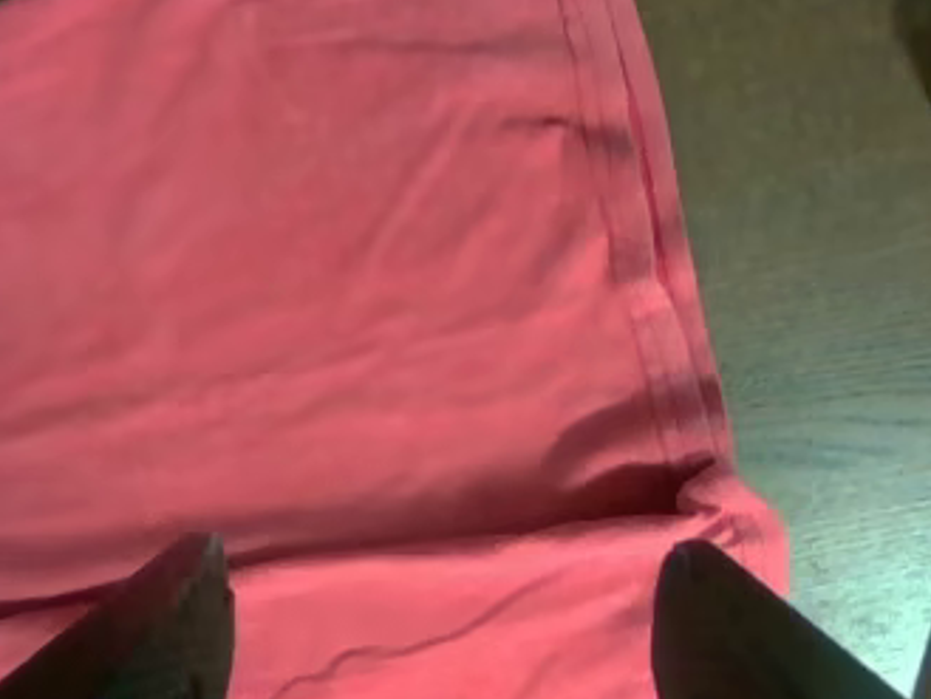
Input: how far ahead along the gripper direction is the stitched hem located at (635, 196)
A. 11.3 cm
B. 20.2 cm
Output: B. 20.2 cm
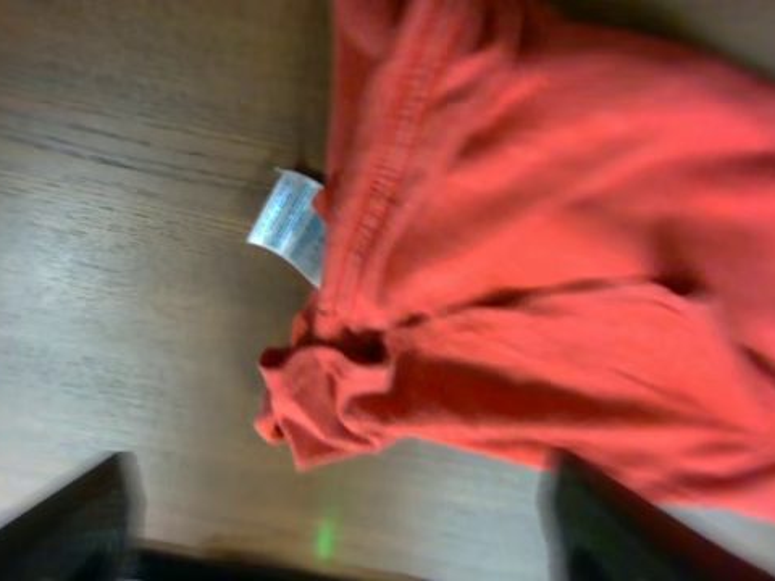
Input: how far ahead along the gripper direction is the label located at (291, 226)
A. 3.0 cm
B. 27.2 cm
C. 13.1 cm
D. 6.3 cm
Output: C. 13.1 cm
